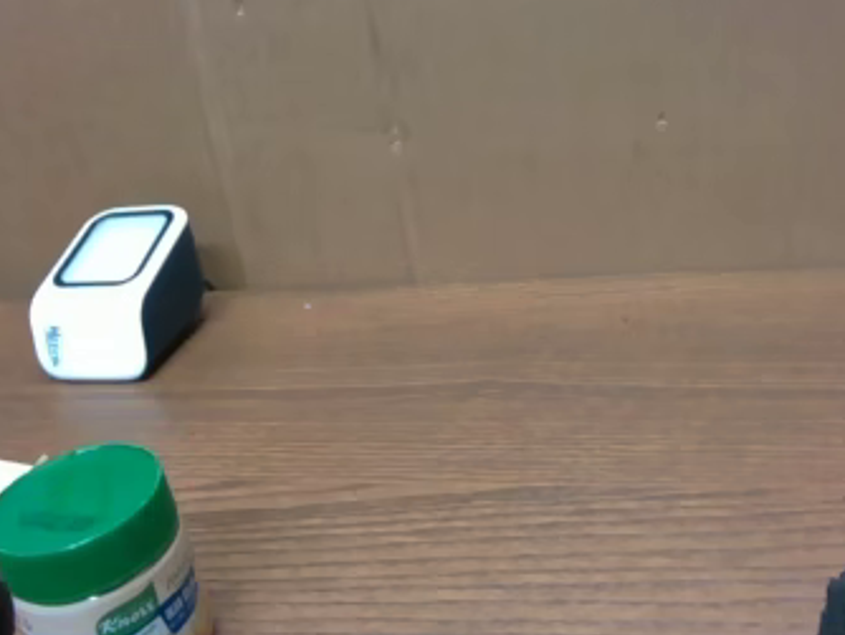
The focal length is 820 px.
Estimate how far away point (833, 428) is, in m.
0.419
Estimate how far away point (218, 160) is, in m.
0.662
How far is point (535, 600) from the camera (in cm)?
34.1
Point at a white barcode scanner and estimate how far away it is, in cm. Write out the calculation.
Location: (115, 312)
Opposite edges: (36, 293), (201, 293)
Apparent size = 201 - 36 = 165 px
True size: about 11.5 cm
Distance from the camera = focal length * true size / apparent size = 820 * 11.5 / 165 = 57.2 cm
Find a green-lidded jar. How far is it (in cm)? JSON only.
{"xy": [79, 524], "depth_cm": 29.1}
